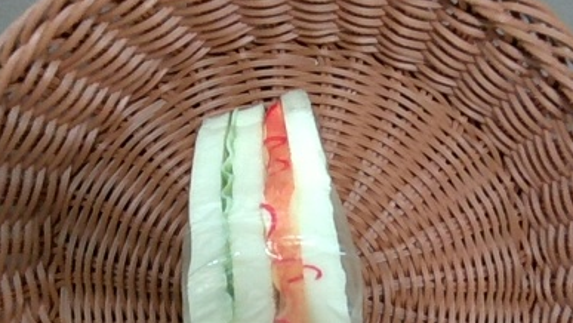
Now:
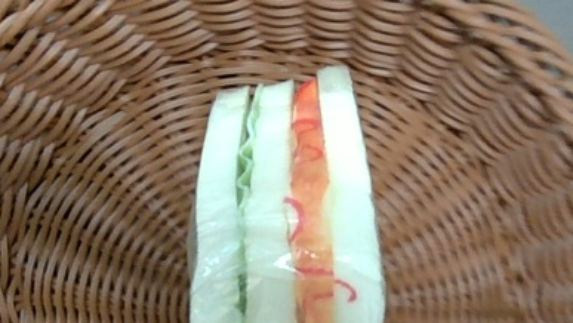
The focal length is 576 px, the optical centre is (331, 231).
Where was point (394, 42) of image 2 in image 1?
[422, 37]
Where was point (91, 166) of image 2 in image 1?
[132, 151]
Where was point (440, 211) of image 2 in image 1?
[460, 197]
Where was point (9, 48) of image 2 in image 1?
[65, 36]
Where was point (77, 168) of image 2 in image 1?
[119, 152]
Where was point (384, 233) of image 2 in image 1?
[407, 218]
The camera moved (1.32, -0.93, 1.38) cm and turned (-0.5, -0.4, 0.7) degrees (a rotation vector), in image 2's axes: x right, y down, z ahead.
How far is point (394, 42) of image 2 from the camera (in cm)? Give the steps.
Match in image 1: (422, 37)
Lens distortion: small
Without the rotation = (422, 37) rotated by (0.5, 0.4, -0.7) degrees = (424, 30)
Shift in x = 424 − 394 = 30 px
Pixels from centre = 424 − 331 = 93 px
Depth = (focal length × move right − pixels from centre × move ahead) ÷ shift = (576 × 1.32 − 93 × 1.38) ÷ 30 = (760.32 − 128.34) ÷ 30 = 631.98 ÷ 30 = 21.1 cm
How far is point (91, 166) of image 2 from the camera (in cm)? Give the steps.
Match in image 1: (132, 151)
Lens distortion: small
Without the rotation = (132, 151) rotated by (0.5, 0.4, -0.7) degrees = (135, 148)
Shift in x = 135 − 91 = 44 px
Pixels from centre = 135 − 331 = -196 px
Depth = (focal length × move right − pixels from centre × move ahead) ÷ shift = (576 × 1.32 − (-196) × 1.38) ÷ 44 = (760.32 − (-270.48)) ÷ 44 = 1030.8 ÷ 44 = 23.4 cm
